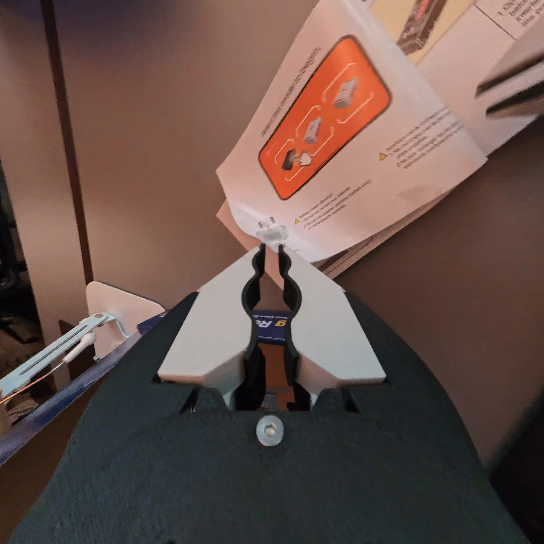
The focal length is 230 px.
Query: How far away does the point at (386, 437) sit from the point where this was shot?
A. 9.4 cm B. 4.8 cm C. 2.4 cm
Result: B
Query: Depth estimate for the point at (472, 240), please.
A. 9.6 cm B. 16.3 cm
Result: B
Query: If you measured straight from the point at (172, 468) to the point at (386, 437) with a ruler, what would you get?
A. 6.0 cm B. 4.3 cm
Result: B
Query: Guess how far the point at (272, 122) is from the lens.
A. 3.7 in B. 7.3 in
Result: B
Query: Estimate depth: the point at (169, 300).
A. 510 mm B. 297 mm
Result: B
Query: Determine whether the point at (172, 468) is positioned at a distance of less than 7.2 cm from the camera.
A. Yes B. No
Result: A
